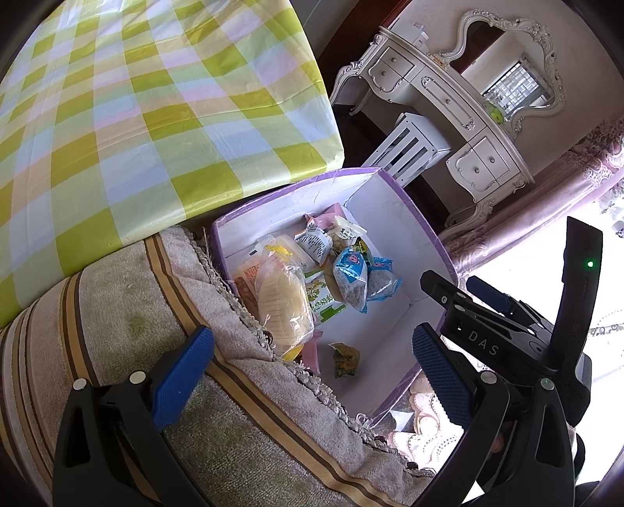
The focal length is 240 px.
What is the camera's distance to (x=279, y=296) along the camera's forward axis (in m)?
0.198

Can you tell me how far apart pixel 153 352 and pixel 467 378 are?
0.129 meters

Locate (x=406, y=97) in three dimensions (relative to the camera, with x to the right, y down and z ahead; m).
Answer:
(0.551, -0.958, 1.112)

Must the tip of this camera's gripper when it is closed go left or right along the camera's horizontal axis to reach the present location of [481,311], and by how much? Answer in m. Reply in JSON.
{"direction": "right", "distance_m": 0.108}

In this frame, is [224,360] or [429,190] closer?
[224,360]

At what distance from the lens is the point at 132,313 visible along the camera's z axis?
95 millimetres

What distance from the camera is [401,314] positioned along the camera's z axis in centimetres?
41.4

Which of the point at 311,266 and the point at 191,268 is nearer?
the point at 191,268

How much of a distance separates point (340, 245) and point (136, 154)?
306mm

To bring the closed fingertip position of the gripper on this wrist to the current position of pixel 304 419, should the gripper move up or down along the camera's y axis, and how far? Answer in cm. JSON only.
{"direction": "down", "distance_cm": 4.2}

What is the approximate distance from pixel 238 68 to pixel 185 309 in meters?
0.331

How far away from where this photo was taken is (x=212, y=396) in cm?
8.8

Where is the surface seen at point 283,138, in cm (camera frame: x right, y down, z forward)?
(-3.4, -13.8, 24.9)

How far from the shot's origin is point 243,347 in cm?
11.9

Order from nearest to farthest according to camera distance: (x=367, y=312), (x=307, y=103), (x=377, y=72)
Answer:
1. (x=307, y=103)
2. (x=367, y=312)
3. (x=377, y=72)

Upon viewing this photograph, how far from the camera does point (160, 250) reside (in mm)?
147

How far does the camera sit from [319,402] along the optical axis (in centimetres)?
11.4

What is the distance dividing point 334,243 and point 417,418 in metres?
0.806

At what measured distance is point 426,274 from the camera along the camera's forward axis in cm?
18.2

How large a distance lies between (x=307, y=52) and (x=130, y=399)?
38.1 cm

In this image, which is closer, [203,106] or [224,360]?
[224,360]

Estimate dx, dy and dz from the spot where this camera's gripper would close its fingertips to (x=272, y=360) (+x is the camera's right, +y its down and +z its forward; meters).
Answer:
(-0.024, 0.025, 0.002)

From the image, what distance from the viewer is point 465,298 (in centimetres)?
13.9

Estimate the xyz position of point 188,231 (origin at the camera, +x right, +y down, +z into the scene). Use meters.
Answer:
(-0.115, -0.026, 0.200)

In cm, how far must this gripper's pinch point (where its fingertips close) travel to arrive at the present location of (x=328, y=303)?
19.3

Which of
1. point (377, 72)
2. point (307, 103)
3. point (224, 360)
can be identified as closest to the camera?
point (224, 360)

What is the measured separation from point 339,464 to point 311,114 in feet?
1.130
